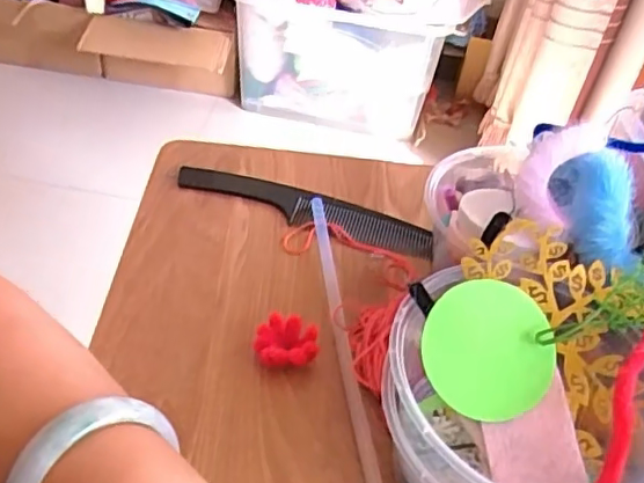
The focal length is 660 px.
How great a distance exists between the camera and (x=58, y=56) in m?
1.693

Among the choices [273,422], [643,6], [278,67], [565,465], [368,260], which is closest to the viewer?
[565,465]

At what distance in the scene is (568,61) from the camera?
1.341 m

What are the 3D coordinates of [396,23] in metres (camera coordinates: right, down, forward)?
(0.170, -0.500, 1.521)

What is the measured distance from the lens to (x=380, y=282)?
403 mm

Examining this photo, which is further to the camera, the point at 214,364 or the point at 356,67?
the point at 356,67

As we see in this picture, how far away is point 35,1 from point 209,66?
0.460 m

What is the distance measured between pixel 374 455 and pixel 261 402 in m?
0.062

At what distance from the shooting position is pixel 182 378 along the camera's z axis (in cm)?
34.2

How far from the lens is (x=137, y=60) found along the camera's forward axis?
160.9cm

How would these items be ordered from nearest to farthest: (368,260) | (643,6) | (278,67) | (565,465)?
(565,465), (368,260), (643,6), (278,67)

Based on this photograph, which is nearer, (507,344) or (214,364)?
(507,344)

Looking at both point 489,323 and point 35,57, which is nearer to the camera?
point 489,323

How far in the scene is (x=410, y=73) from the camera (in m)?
1.656

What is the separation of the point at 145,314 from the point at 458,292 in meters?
0.177

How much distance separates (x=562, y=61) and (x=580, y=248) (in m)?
1.158

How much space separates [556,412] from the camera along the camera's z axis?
27.6 cm

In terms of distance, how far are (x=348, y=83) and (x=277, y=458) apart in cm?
155.0

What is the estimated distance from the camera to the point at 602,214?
31.4 centimetres

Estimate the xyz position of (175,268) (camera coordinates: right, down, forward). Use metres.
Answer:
(-0.088, 0.016, 0.391)

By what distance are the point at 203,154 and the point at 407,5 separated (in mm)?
1140

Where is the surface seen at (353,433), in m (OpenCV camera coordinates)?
(0.015, 0.095, 0.328)

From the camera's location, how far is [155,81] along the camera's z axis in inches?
69.67
